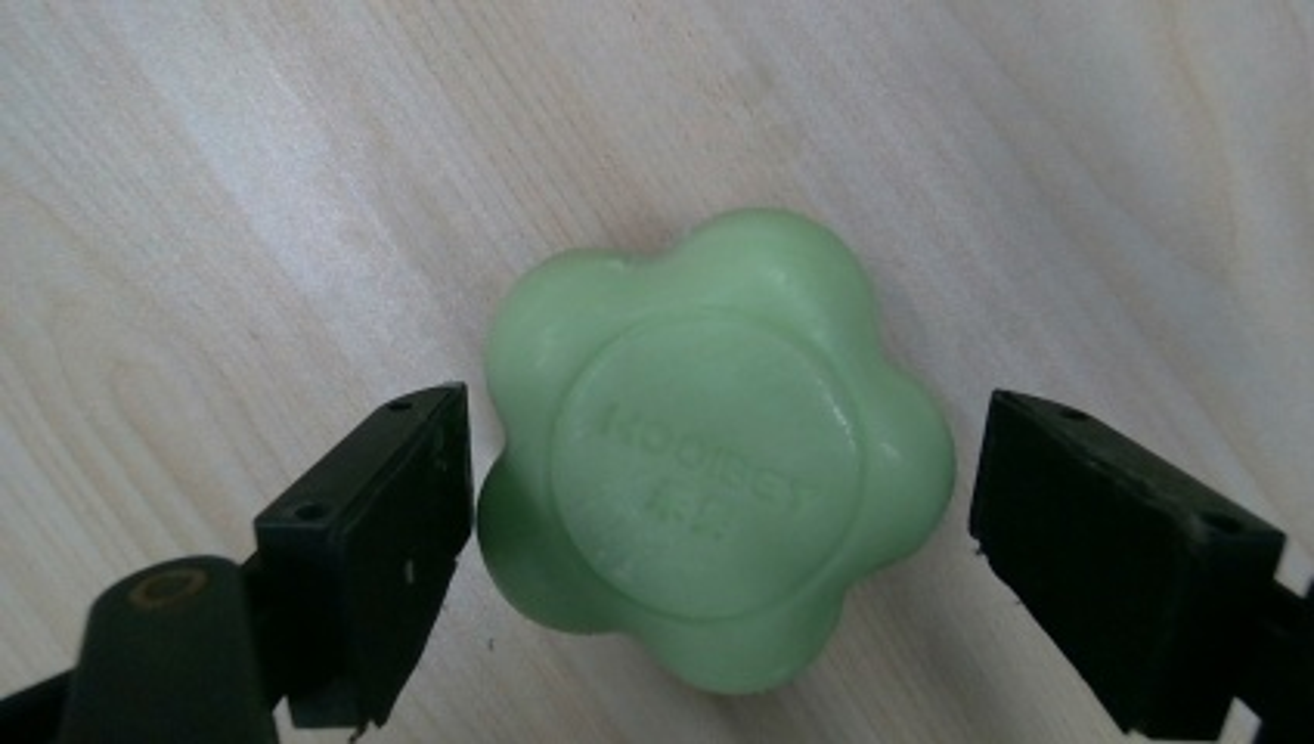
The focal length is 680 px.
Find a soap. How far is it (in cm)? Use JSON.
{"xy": [714, 451], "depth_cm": 8.1}
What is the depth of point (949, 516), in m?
0.117
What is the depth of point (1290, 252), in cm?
11.0
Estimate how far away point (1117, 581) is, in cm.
6.8
